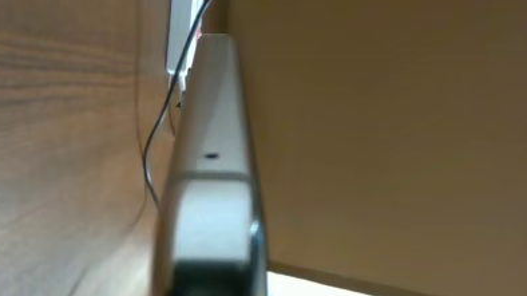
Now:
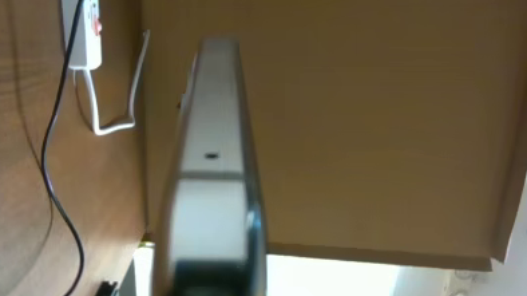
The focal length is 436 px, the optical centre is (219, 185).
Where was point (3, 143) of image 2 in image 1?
[110, 134]
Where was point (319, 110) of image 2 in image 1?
[394, 143]
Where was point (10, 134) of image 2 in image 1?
[117, 126]
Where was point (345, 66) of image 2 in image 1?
[428, 102]
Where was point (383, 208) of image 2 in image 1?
[450, 252]
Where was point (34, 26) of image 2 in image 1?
[149, 26]
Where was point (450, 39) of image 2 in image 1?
out of view
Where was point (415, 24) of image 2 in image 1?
[508, 67]
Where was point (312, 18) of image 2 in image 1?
[399, 50]
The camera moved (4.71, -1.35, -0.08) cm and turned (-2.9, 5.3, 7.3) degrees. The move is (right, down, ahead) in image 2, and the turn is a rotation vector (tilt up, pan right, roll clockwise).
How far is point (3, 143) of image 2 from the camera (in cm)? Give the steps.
Match in image 1: (110, 134)
Lens distortion: small
Without the rotation = (110, 134) rotated by (2.9, -5.3, -7.3) degrees = (58, 127)
Shift in x = 58 - 3 = 55 px
Pixels from centre = 58 - 219 = -161 px
Depth = (focal length × move right - pixels from centre × move ahead) / shift = (436 × 4.71 - (-161) × (-0.08)) / 55 = (2053.56 - 12.88) / 55 = 2040.68 / 55 = 37.1 cm
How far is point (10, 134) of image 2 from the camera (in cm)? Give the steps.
Match in image 1: (117, 126)
Lens distortion: small
Without the rotation = (117, 126) rotated by (2.9, -5.3, -7.3) degrees = (64, 118)
Shift in x = 64 - 10 = 54 px
Pixels from centre = 64 - 219 = -155 px
Depth = (focal length × move right - pixels from centre × move ahead) / shift = (436 × 4.71 - (-155) × (-0.08)) / 54 = (2053.56 - 12.4) / 54 = 2041.16 / 54 = 37.8 cm
